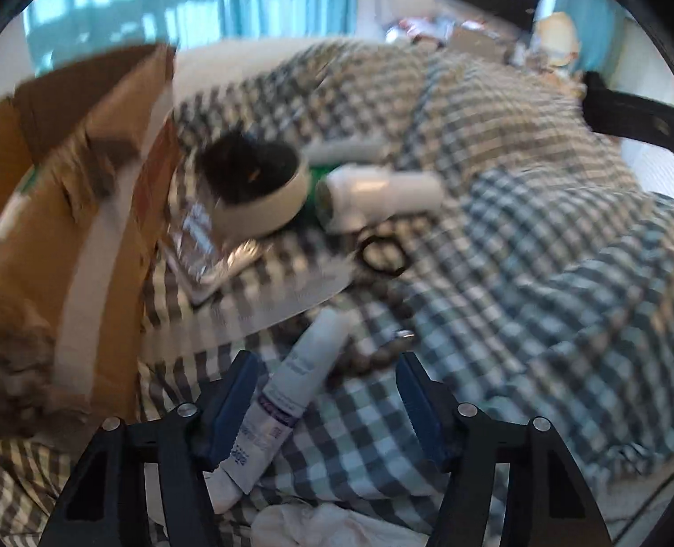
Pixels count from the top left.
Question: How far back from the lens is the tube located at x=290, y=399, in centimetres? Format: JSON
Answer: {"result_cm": 12.9}

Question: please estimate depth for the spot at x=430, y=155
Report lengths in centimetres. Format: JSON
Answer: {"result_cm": 21.9}

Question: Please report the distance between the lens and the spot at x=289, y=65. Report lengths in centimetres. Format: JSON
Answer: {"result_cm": 21.5}

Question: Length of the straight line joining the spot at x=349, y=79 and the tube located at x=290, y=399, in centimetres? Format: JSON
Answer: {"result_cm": 26.9}

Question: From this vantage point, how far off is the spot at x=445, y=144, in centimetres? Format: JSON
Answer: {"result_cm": 21.8}

